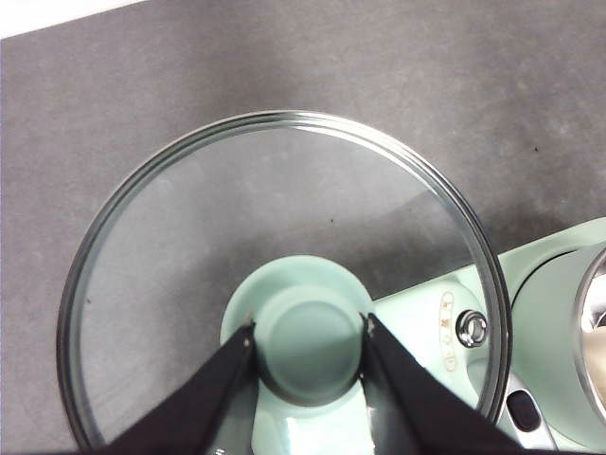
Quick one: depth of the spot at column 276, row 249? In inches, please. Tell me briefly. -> Close to 15.8 inches.
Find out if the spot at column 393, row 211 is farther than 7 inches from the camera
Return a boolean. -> True
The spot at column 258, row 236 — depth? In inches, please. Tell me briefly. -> Roughly 15.8 inches.
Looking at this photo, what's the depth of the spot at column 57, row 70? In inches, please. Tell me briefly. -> Close to 17.1 inches.
